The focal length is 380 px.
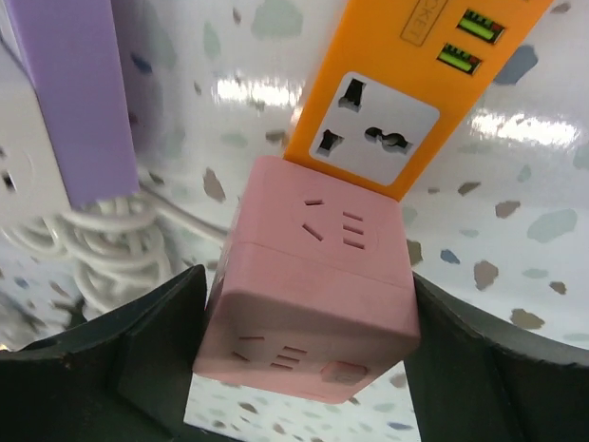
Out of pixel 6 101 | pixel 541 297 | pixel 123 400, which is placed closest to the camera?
pixel 123 400

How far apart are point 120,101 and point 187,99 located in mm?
34

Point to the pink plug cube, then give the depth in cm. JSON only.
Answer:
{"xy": [309, 310], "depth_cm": 10.3}

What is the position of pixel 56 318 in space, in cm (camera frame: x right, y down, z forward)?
(-22.4, 9.2, 35.1)

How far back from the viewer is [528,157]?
0.152 meters

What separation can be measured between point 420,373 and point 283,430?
30.1cm

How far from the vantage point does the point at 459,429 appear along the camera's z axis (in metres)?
0.083

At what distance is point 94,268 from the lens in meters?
0.208

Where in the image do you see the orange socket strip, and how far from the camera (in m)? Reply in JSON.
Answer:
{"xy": [382, 43], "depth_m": 0.114}

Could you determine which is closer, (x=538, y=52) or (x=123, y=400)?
(x=123, y=400)

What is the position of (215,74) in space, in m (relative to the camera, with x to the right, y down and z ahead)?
(-0.035, -0.065, 0.168)

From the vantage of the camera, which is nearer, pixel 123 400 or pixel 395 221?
pixel 123 400

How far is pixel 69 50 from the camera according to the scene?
13.2 cm

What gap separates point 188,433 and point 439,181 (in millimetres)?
414

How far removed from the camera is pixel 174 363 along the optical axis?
0.357ft

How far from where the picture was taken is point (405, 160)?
13.9 centimetres

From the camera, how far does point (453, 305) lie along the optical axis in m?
0.099

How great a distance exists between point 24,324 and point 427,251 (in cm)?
38.0

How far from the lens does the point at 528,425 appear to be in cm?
6.0
